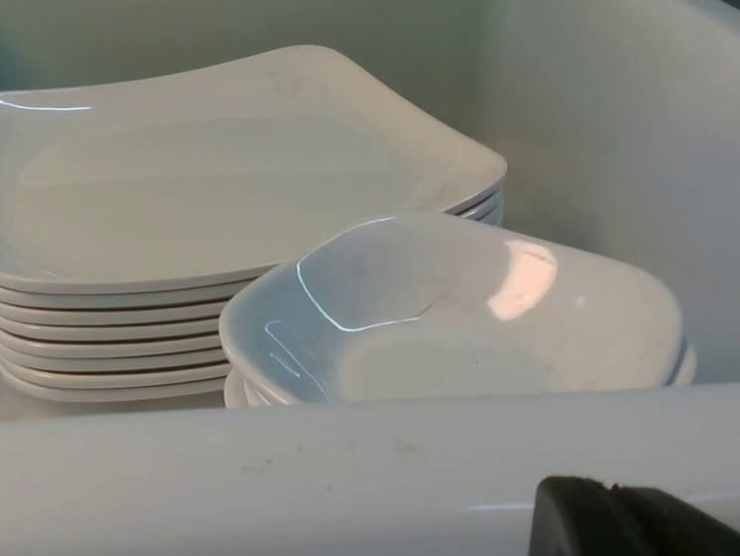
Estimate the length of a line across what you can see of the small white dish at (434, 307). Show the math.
Real span ≈ 12.8 cm
Edges: (222, 314), (671, 295)
Span in the image = √((671 - 222)² + (314 - 295)²) = 449 px
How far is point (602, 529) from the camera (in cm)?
10.0
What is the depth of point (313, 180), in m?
0.437
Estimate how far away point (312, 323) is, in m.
0.284
